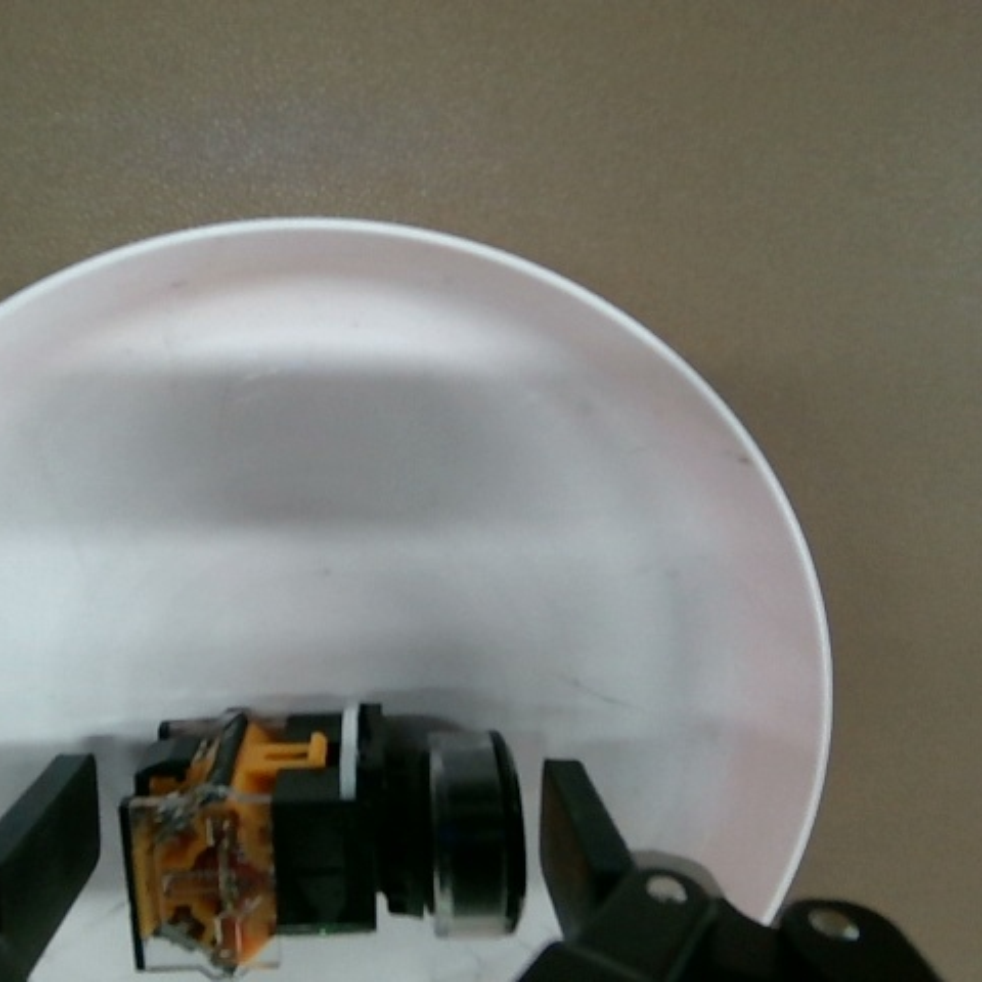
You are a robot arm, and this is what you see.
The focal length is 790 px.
Quick one: in the hand's frame, is the pink plate at (291, 512) up or down from the tool line, and how far, in meters?
up 0.058 meters
whats the distance gripper tips -> the orange switch at (303, 829)
(Unit: meters)
0.034 meters
